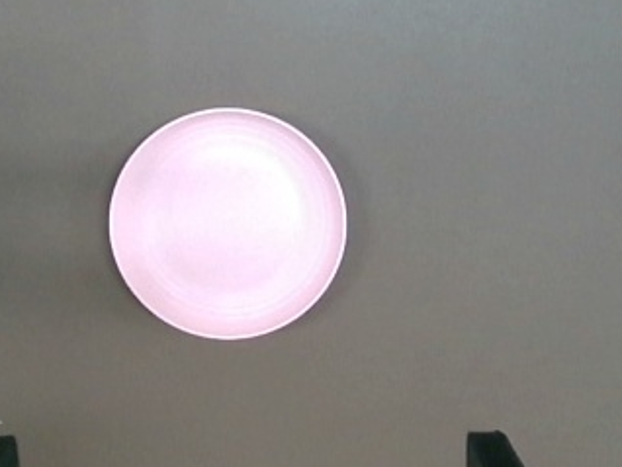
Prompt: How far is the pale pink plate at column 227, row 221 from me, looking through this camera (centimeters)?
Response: about 64.8cm

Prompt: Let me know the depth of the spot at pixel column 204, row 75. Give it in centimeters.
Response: about 62.5cm

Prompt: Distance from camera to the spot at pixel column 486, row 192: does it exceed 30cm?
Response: yes

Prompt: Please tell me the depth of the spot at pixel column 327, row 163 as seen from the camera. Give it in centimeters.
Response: about 63.2cm

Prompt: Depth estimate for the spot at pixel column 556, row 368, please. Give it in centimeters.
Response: about 70.5cm

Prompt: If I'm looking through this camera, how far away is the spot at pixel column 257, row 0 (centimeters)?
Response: about 61.4cm

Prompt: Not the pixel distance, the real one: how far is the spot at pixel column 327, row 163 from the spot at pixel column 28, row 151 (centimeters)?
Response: about 25.3cm

